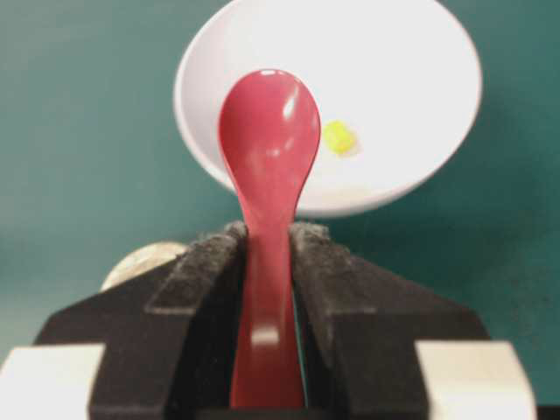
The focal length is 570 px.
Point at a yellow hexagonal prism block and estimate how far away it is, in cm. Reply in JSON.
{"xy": [339, 136], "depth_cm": 32.9}
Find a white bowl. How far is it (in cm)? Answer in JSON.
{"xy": [411, 53], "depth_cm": 33.4}
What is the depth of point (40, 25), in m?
0.431
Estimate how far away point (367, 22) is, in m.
0.347
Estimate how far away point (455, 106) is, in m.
0.289
